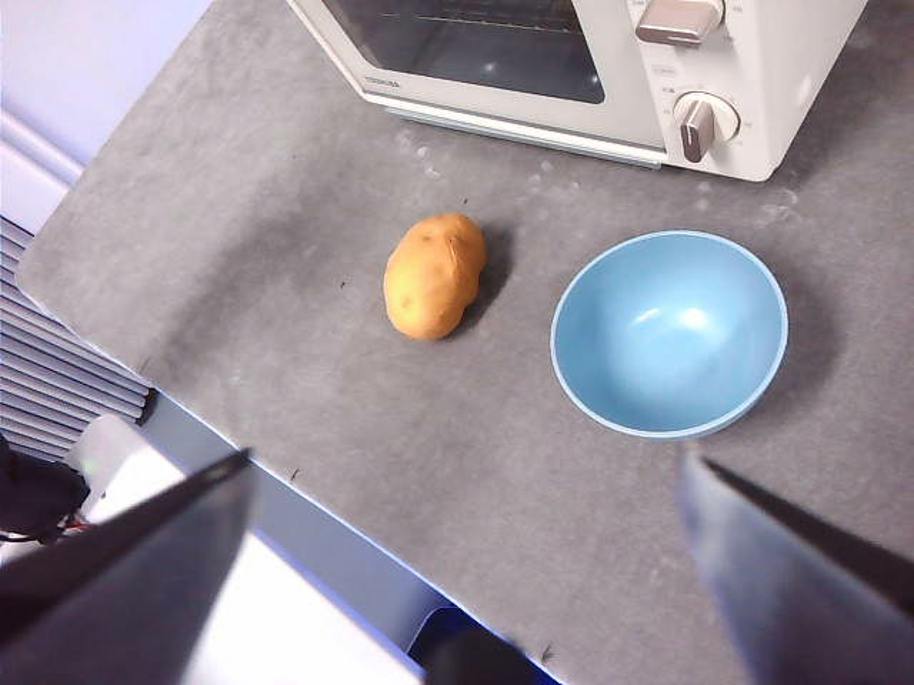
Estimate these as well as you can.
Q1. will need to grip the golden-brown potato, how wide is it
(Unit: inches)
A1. approximately 2.6 inches

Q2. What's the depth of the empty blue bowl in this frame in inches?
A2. approximately 15.5 inches

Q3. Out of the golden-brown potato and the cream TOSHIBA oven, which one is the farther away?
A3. the golden-brown potato

